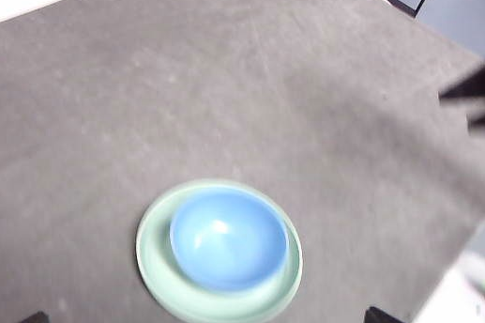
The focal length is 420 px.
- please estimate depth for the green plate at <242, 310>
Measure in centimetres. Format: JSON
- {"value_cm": 48.8}
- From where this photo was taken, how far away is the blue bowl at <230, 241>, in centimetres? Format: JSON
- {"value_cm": 54.0}
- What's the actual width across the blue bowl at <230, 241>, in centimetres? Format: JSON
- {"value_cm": 13.9}
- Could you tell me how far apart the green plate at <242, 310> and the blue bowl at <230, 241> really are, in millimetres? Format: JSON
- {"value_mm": 92}
